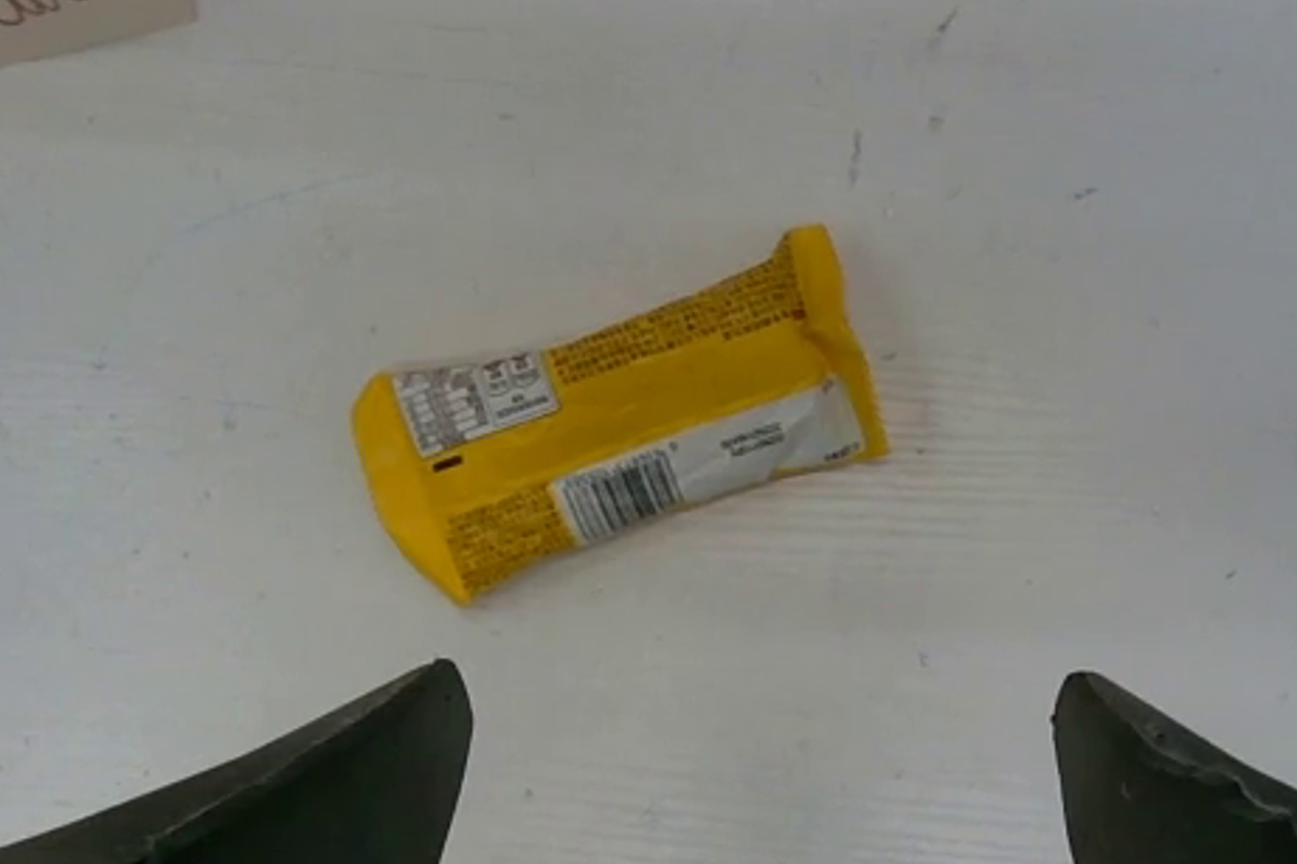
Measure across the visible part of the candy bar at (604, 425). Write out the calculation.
Physical size ≈ 13.2 cm
Edge pixels: (376, 505), (857, 337)
Size in pixels = √((857 - 376)² + (505 - 337)²) = 509 px
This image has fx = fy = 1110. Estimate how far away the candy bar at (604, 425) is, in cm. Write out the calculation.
Depth = focal length × physical size / size in pixels = 1110 × 13.2 / 509 = 28.8 cm
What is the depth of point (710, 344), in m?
0.279
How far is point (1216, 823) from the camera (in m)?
0.095
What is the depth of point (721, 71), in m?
0.301
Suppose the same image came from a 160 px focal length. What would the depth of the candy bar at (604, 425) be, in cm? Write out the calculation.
Depth = focal length × physical size / size in pixels = 160 × 13.2 / 509 = 4.1 cm
